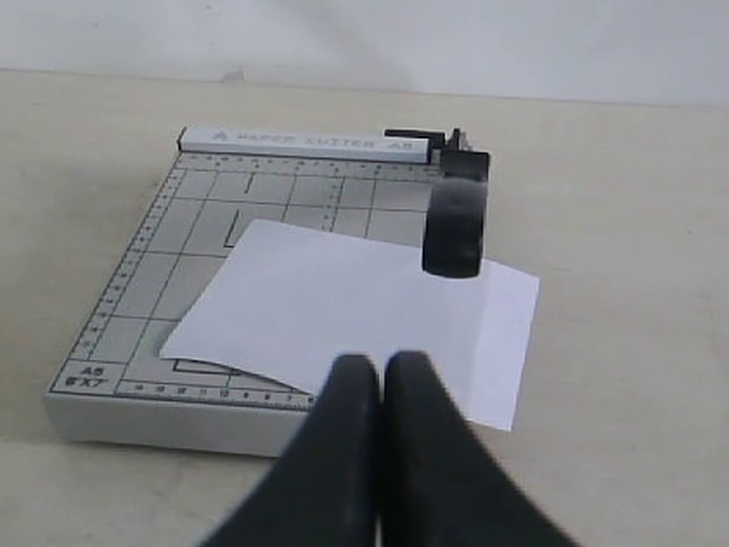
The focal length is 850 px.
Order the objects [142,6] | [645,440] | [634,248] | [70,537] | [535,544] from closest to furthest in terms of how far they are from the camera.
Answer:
[535,544] → [70,537] → [645,440] → [634,248] → [142,6]

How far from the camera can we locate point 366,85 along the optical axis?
69.5cm

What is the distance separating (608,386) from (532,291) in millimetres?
62

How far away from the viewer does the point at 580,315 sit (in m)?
0.494

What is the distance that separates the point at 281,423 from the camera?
40.5 centimetres

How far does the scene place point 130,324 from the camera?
44.7cm

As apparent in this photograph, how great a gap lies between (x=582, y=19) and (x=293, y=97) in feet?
0.775

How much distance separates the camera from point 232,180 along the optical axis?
1.771ft

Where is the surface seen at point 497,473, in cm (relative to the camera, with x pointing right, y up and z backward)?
(1.3, -2.0, -8.9)

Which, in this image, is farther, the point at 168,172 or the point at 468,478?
the point at 168,172

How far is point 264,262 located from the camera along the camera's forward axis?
478 mm

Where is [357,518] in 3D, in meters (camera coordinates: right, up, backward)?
(-0.001, -0.022, -0.082)

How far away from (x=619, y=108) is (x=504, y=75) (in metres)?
0.093

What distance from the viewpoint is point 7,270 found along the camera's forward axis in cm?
53.5

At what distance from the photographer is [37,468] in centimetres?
42.8

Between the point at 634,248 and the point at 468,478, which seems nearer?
the point at 468,478

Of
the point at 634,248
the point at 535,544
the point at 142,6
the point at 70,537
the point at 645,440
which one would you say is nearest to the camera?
the point at 535,544

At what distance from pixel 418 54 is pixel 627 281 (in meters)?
0.262

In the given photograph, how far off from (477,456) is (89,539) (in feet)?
1.147

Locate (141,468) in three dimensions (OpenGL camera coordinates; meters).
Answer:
(-0.106, -0.092, -0.426)

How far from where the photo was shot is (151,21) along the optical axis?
2.246ft

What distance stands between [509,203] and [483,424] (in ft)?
0.614

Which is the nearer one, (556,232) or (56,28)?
(556,232)
